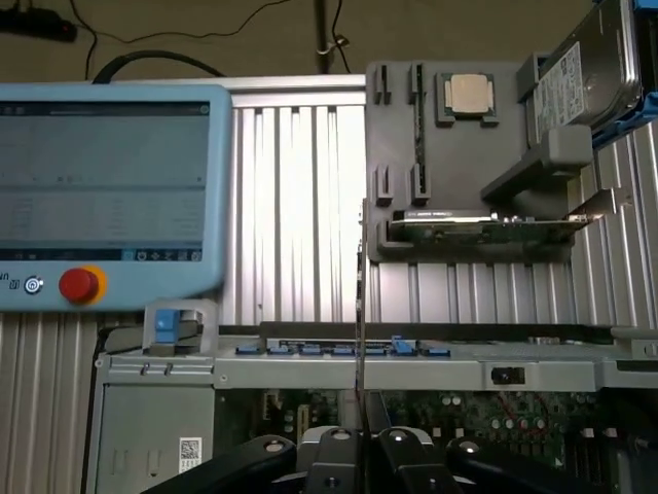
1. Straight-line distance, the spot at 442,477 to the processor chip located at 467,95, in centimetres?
40.7 centimetres
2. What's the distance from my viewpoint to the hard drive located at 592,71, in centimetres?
31.2 centimetres
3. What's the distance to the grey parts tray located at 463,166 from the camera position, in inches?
16.5 inches
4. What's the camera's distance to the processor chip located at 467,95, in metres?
0.414 metres
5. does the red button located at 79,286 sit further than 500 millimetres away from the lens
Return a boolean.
False
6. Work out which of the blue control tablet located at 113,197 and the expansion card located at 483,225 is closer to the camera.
The expansion card
